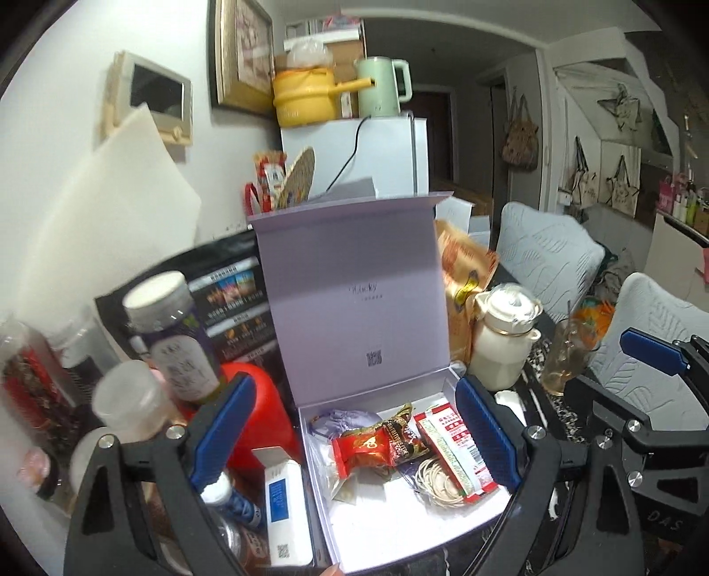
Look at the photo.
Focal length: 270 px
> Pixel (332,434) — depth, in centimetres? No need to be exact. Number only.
31
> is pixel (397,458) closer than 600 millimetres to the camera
yes
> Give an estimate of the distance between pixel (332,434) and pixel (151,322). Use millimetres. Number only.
244
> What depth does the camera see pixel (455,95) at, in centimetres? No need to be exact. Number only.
268
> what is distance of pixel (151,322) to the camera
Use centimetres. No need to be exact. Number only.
16
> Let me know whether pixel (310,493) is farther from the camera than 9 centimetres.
yes
